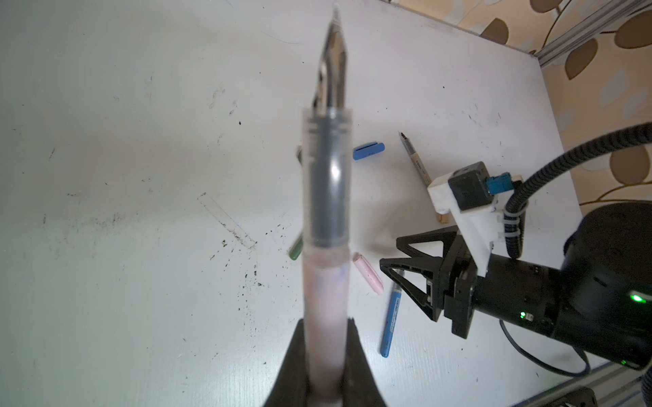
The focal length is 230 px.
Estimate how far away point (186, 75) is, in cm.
29.6
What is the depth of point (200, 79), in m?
0.301
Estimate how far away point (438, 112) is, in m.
0.445
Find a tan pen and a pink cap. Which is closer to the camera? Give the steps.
Tan pen: pixel (424, 177), depth ≈ 39.1 cm
Pink cap: pixel (363, 266), depth ≈ 32.4 cm
Comparison: 32.4 < 39.1
Closer to the camera: pink cap
